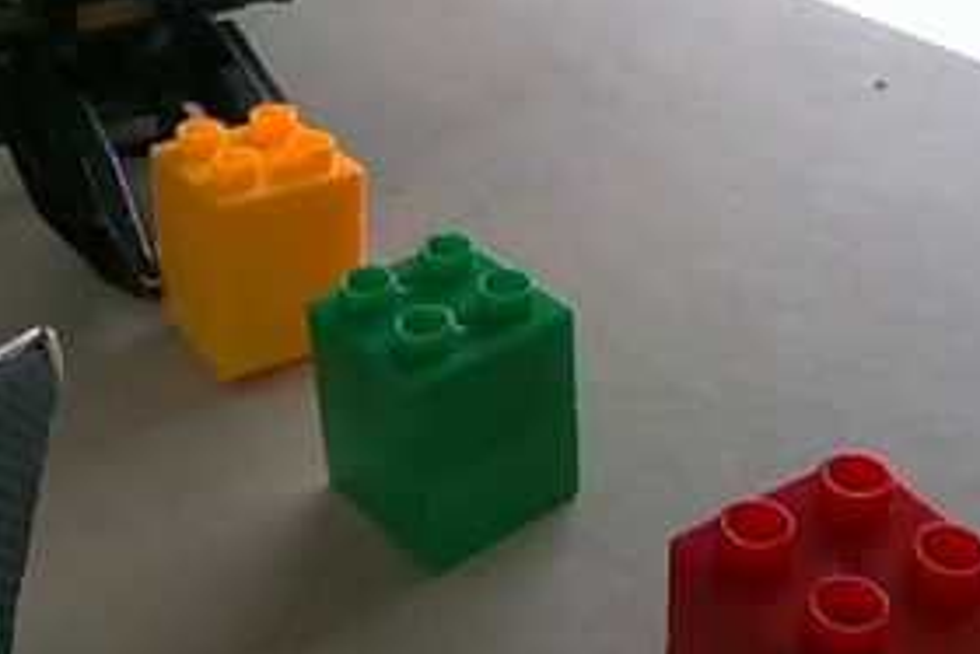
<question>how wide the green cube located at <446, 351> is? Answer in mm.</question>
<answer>41 mm</answer>
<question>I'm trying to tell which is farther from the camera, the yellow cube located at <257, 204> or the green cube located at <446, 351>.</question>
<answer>The yellow cube</answer>
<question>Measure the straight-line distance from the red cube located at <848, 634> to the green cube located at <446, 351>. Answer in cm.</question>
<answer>7.7 cm</answer>
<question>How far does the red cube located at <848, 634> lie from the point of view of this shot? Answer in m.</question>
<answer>0.148 m</answer>
